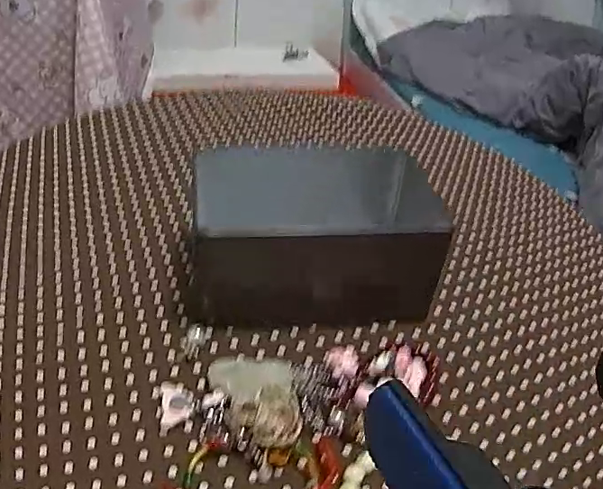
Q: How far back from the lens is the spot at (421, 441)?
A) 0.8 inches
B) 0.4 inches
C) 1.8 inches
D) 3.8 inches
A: D
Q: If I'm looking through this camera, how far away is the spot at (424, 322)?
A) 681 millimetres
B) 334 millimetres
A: B
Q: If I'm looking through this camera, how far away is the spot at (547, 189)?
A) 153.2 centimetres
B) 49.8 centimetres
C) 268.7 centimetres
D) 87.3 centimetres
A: B
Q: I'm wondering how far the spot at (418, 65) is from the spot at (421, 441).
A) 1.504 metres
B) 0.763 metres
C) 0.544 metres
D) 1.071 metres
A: A
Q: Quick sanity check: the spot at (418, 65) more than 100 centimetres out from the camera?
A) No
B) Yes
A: B
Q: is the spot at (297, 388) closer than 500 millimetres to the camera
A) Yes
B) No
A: A
